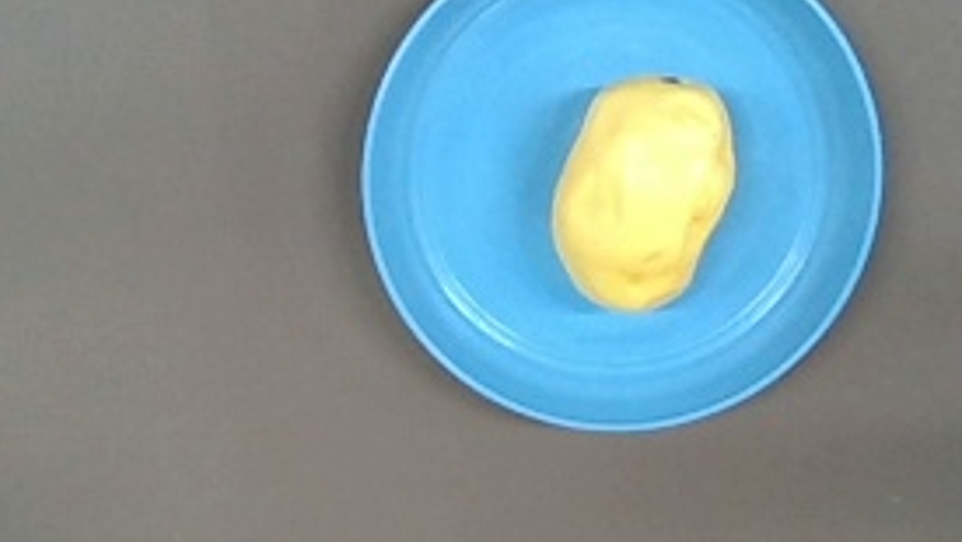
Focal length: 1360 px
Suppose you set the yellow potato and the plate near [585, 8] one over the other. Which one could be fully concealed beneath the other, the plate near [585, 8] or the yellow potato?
the yellow potato
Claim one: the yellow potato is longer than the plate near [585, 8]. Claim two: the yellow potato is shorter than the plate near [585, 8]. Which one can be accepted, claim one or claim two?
claim two
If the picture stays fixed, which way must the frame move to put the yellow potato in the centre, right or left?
right
